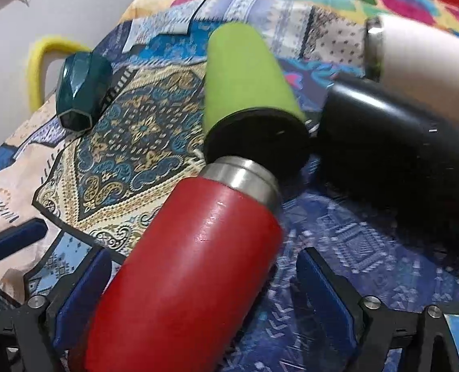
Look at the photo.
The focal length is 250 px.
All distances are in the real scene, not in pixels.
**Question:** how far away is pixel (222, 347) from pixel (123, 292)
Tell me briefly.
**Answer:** Roughly 46 mm in a straight line.

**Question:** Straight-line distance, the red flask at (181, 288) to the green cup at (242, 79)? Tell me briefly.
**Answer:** Roughly 118 mm in a straight line.

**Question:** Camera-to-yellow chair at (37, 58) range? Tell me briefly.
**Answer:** The depth is 828 mm.

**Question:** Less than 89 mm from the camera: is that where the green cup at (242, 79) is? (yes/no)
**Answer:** No.

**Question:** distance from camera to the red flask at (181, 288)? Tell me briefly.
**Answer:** About 83 mm from the camera.

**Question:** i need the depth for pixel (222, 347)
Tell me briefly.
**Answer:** I'd say 87 mm.

